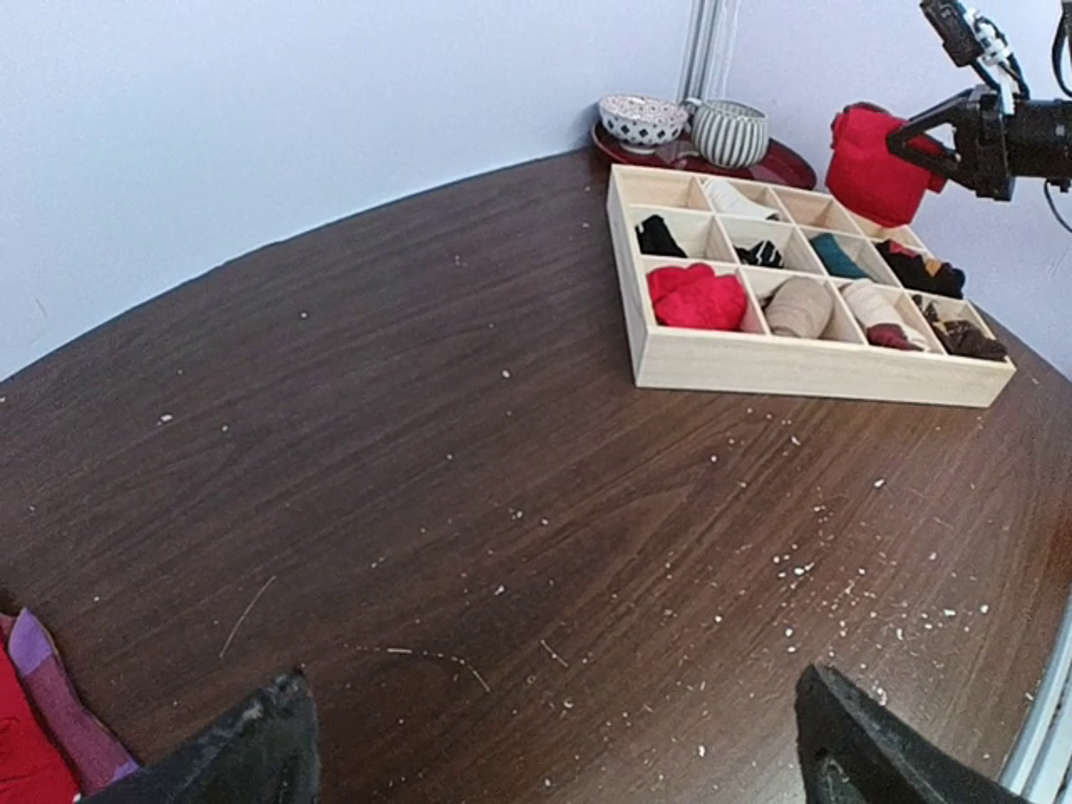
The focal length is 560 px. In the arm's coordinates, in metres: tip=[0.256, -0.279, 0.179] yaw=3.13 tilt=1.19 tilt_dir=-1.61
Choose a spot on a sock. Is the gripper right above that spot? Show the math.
Sock: pixel (654, 233)
Where the gripper would land: (533, 791)
Gap right in the image ≈ 0.090 m
Gap up in the image ≈ 0.404 m
Image right, in the arm's axes = (cos(yaw), sin(yaw)) = (cos(3.13), sin(3.13)) = (-1.000, 0.012)
Image up, in the arm's axes = (-sin(yaw), cos(yaw)) = (-0.012, -1.000)
Move = gap right · image right + gap up · image up = 0.090 · (-1.000, 0.012) + 0.404 · (-0.012, -1.000) = (-0.095, -0.403) m
Target = tip + move = (0.256, -0.279) + (-0.095, -0.403) = (0.161, -0.682) m
Length of the move = √((-0.095)² + (-0.403)²) = 0.414 m
Lined up (within 0.02 m)? 0.414 ≥ 0.02, so no
